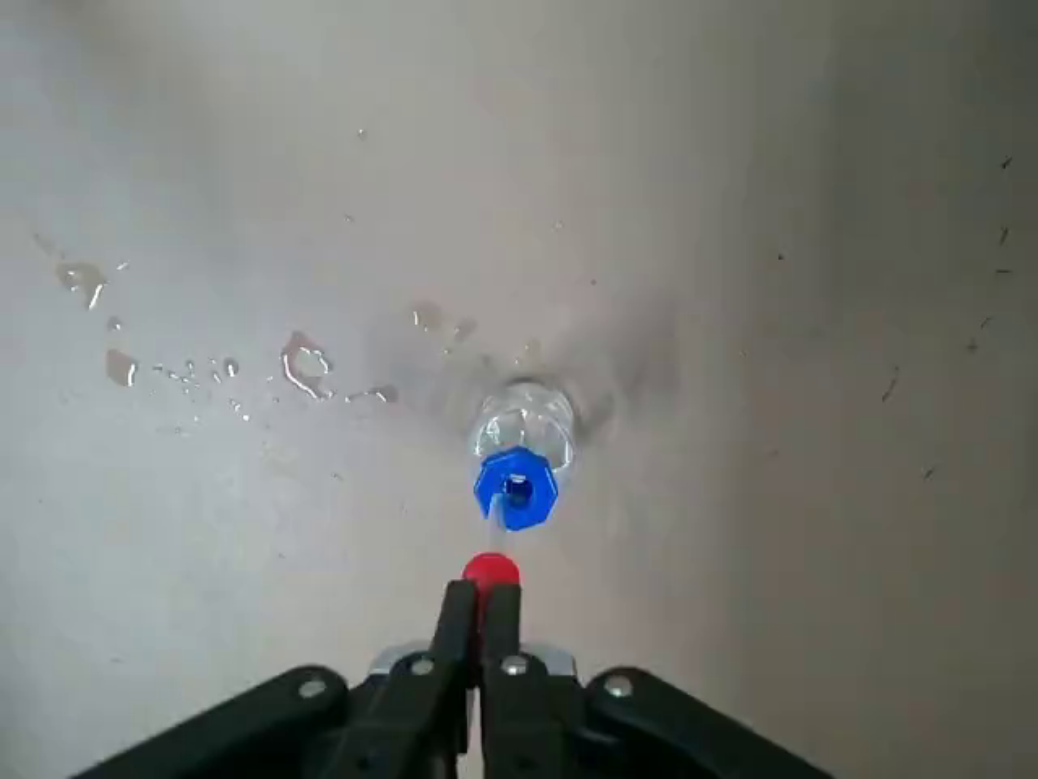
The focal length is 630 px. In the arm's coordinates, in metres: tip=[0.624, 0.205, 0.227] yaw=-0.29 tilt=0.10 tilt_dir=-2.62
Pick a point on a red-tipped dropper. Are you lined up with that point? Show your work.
Red-tipped dropper: pixel (490, 568)
Where the gripper would land: (520, 470)
Gap right in the picture ≈ 0.000 m
Gap up in the picture ≈ 0.008 m (as if seen from straight overhead; perspective puts the point's pixel below the landing spot)
Picture right, in the arm's axes = (cos(yaw), sin(yaw)) = (cos(-0.29), sin(-0.29)) = (0.958, -0.286)
Picture up, in the arm's axes = (-sin(yaw), cos(yaw)) = (0.286, 0.958)
Move = gap right · picture right + gap up · picture up = 0.000 · (0.958, -0.286) + 0.008 · (0.286, 0.958) = (0.002, 0.008) m
Goal = tip + move = (0.624, 0.205) + (0.002, 0.008) = (0.626, 0.213) m
Length of the move = √(0.002² + 0.008²) = 0.008 m
Lined up (within 0.02 m)? 0.008 < 0.02, so yes
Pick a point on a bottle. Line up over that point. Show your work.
Bottle: pixel (523, 437)
Where the gripper would land: (520, 470)
Gap right in the picture ≈ -0.001 m
Gap up in the picture ≈ 0.007 m
Picture right, in the arm's axes = (cos(yaw), sin(yaw)) = (cos(-0.29), sin(-0.29)) = (0.958, -0.286)
Picture up, in the arm's axes = (-sin(yaw), cos(yaw)) = (0.286, 0.958)
Move = gap right · picture right + gap up · picture up = -0.001 · (0.958, -0.286) + 0.007 · (0.286, 0.958) = (0.001, 0.007) m
Goal = tip + move = (0.624, 0.205) + (0.001, 0.007) = (0.625, 0.212) m
Length of the move = √(0.001² + 0.007²) = 0.007 m
Lined up before the move (within 0.02 m)? 0.007 < 0.02, so yes
